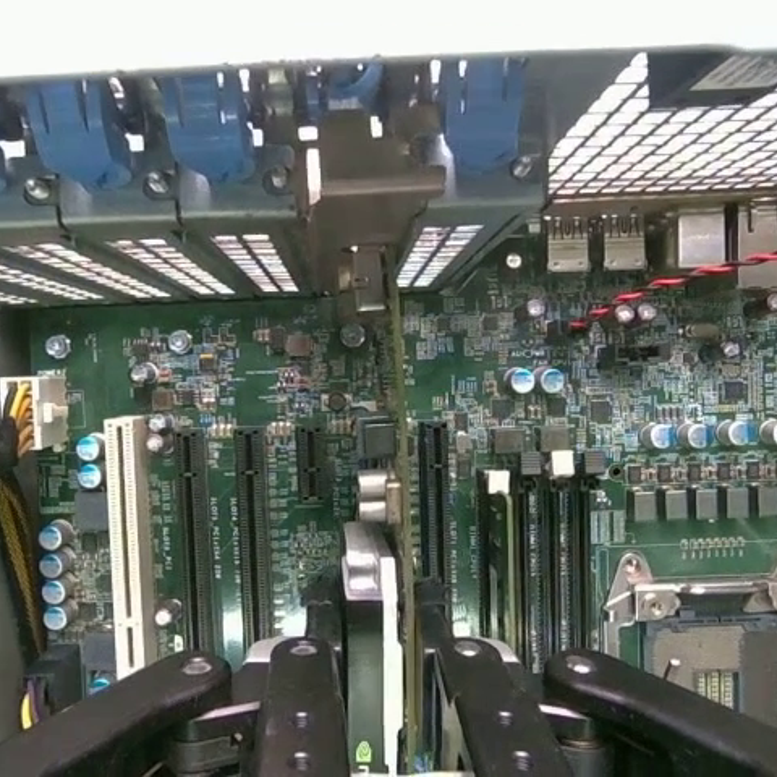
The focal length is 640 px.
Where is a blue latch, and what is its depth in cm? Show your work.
Pixel: (73, 123)
Edge pixels: (37, 147), (118, 123)
Size in the image = √((118 - 37)² + (147 - 123)²) = 84 px
Real size ≈ 1.2 cm
Depth = focal length × real size / size in the image = 640 × 1.2 / 84 = 9.1 cm
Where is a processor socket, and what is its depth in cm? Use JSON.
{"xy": [711, 624], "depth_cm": 21.7}
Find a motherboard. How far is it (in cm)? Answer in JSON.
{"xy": [235, 373], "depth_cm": 21.7}
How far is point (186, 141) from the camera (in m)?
0.095
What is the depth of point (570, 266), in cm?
20.1
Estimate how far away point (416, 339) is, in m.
0.217
